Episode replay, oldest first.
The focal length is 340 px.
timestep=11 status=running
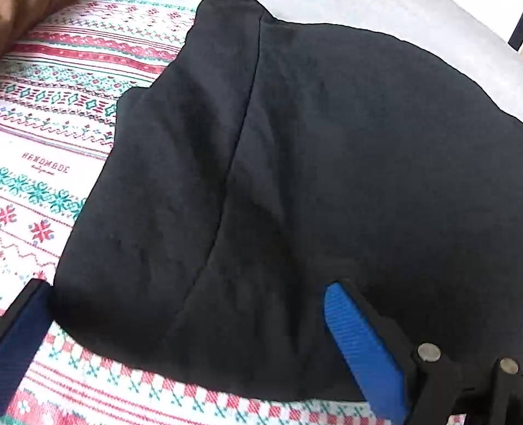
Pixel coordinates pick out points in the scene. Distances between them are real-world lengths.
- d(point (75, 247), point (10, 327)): 5.5 cm.
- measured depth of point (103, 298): 11.5 cm.
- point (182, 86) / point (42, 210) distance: 11.7 cm.
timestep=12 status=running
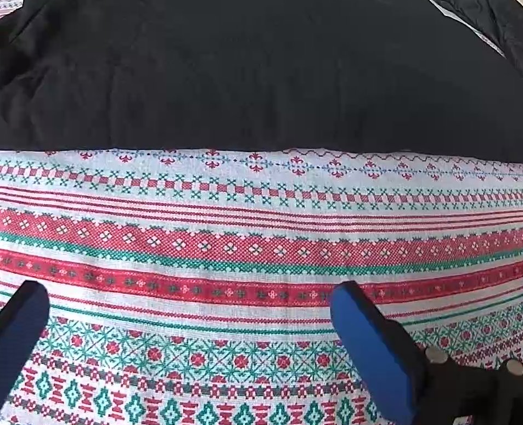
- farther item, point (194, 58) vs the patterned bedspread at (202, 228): Point (194, 58).
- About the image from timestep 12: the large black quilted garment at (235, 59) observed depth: 25.4 cm.
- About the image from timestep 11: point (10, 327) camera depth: 6.8 cm.
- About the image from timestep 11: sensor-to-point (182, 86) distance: 19.6 cm.
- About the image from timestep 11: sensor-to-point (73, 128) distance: 21.4 cm.
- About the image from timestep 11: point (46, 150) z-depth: 19.7 cm.
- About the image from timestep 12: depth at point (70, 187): 20.8 cm.
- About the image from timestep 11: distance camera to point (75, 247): 11.9 cm.
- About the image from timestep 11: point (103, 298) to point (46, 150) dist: 14.3 cm.
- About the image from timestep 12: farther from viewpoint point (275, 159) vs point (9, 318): Point (275, 159).
